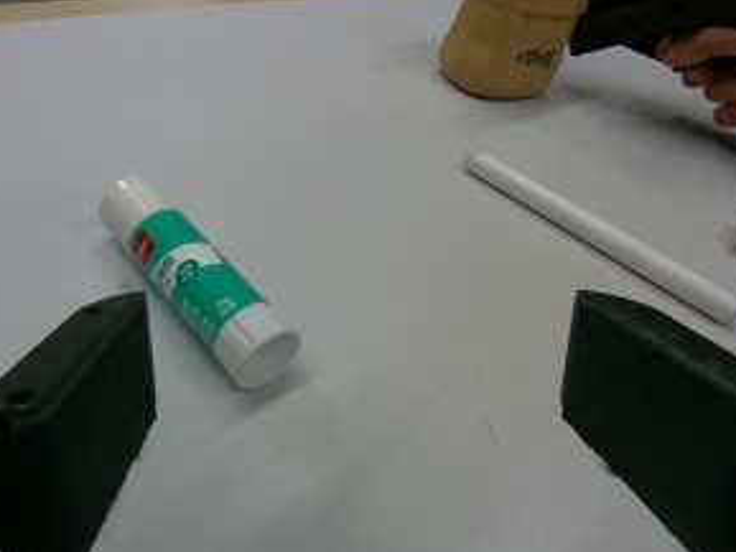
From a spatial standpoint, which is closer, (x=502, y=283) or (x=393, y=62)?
(x=502, y=283)

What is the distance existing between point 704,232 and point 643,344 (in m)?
0.28

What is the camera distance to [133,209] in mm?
199

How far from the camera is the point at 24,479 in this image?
2.26 inches

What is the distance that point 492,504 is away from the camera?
0.17m

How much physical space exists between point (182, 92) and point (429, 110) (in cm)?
15.8

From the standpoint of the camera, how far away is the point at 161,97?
311mm

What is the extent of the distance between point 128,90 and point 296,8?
0.728 feet

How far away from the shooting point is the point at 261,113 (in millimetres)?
321

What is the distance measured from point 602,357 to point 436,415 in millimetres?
103

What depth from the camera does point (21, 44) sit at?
327 millimetres

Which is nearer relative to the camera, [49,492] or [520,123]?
[49,492]

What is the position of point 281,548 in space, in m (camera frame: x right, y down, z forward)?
(-0.023, 0.072, 0.143)

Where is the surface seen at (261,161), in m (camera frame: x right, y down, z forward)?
(-0.056, -0.059, 0.282)

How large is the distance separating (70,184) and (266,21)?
0.27 m

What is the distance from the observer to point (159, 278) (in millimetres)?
187

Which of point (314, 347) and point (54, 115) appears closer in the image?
point (314, 347)

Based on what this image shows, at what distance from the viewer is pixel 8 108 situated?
10.64 inches

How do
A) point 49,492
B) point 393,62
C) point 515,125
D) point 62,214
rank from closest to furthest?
1. point 49,492
2. point 62,214
3. point 515,125
4. point 393,62

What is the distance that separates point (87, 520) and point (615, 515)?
16.0cm

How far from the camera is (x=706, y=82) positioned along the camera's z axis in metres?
0.39

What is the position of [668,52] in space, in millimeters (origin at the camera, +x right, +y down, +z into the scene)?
(198, -149, 388)

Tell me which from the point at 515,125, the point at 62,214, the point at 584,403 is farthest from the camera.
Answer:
the point at 515,125
